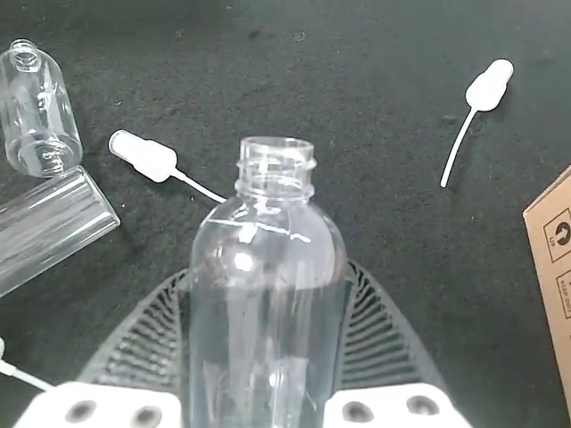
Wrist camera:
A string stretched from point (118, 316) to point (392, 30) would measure 0.285 m.
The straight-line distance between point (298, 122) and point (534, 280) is 0.174 m.
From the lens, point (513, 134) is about 0.276 m away.
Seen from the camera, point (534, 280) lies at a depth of 0.233 m.
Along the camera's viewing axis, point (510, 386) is 0.207 m out.
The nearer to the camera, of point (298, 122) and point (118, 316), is point (118, 316).
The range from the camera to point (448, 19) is 0.325 m.
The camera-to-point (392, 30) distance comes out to 0.321 m.
